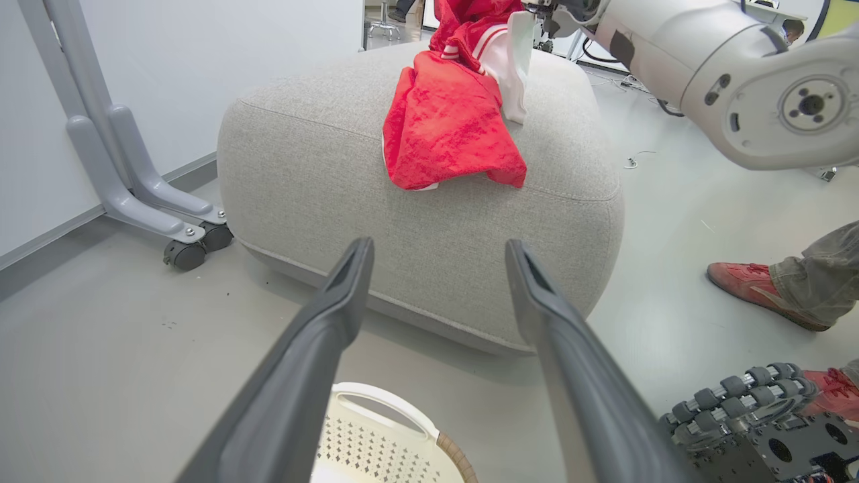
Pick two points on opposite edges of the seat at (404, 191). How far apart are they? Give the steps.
True size: about 52.6 cm
Edges: (218, 174), (624, 212)
Size in the image = sqrt((624 - 218)^2 + (212 - 174)^2) = 408 px
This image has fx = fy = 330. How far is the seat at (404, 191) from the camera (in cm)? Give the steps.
Depth = focal length * true size / size in the image = 330 * 52.6 / 408 = 42.5 cm
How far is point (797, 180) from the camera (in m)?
1.65
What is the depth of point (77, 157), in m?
0.52
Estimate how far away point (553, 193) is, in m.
0.35
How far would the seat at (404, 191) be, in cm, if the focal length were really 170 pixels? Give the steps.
Depth = focal length * true size / size in the image = 170 * 52.6 / 408 = 21.9 cm
